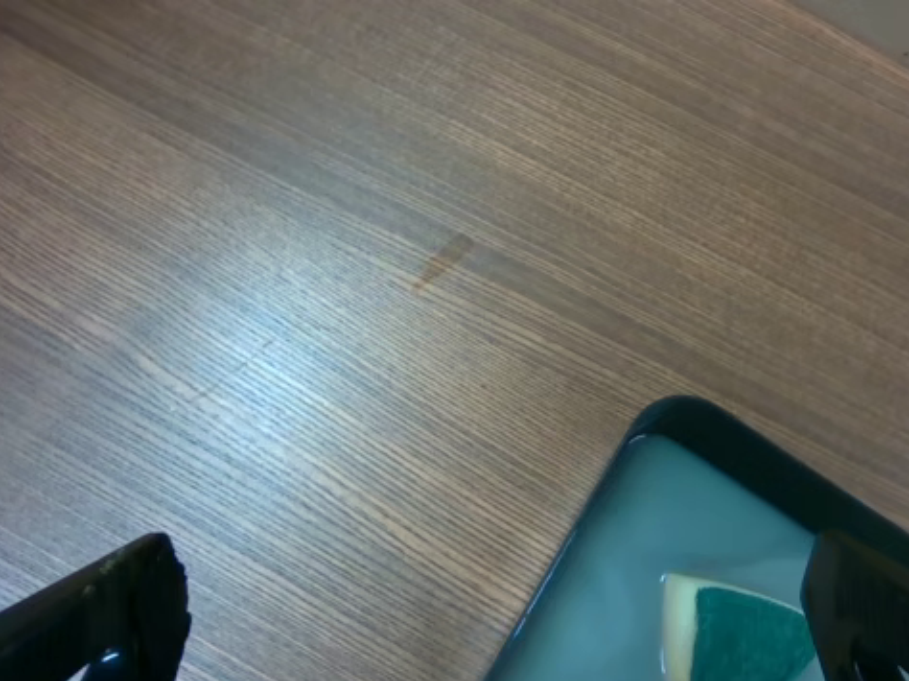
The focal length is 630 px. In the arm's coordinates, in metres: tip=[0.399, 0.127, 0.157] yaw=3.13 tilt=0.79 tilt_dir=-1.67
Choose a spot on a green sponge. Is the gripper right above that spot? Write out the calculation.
Green sponge: at (739, 649)
Where the gripper would land: (452, 562)
Gap right in the image ≈ 0.104 m
Gap up in the image ≈ -0.029 m
Image right, in the arm's axes = (cos(yaw), sin(yaw)) = (cos(3.13), sin(3.13)) = (-1.000, 0.012)
Image up, in the arm's axes = (-sin(yaw), cos(yaw)) = (-0.012, -1.000)
Move = gap right × image right + gap up × image up = 0.104 × (-1.000, 0.012) + (-0.029) × (-0.012, -1.000) = (-0.104, 0.030) m
Target = tip + move = (0.399, 0.127) + (-0.104, 0.030) = (0.295, 0.157) m
Distance to move = √((-0.104)² + 0.030²) = 0.108 m
Lined up (within 0.02 m)? 0.108 ≥ 0.02, so no
